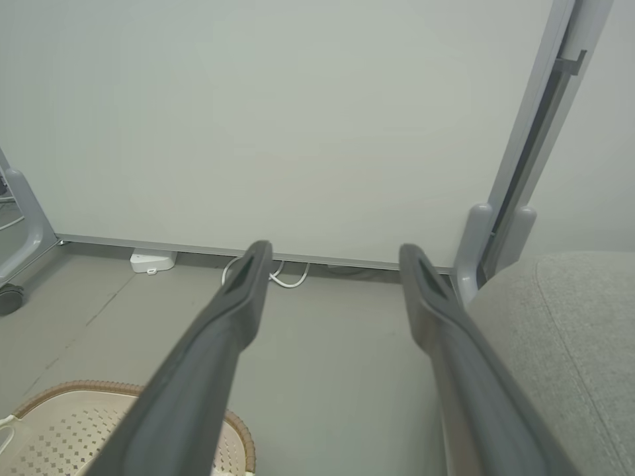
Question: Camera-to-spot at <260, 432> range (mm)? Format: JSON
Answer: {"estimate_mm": 492}

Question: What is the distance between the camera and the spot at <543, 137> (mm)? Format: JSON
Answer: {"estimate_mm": 489}

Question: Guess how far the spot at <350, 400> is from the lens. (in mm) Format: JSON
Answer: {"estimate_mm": 530}

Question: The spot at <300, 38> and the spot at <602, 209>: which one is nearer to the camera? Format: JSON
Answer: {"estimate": "spot at <300, 38>"}

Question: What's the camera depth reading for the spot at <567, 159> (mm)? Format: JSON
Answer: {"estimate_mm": 501}

